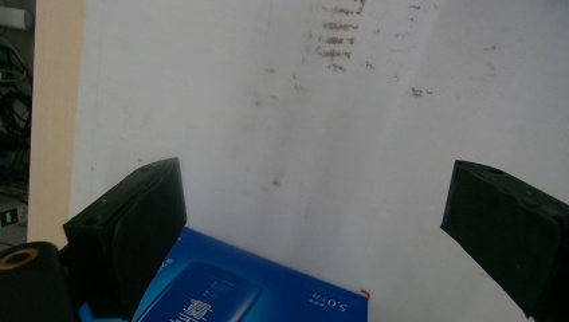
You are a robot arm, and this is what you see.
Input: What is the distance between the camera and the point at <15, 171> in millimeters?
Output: Close to 1223 mm.
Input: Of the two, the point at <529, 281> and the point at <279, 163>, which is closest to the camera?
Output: That would be the point at <529, 281>.
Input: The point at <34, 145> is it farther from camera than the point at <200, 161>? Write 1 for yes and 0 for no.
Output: 1
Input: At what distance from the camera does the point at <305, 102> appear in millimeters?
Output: 258 mm or so.
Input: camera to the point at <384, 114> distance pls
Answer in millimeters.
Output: Estimated at 243 mm.
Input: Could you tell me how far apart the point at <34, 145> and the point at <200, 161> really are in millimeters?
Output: Roughly 251 mm in a straight line.
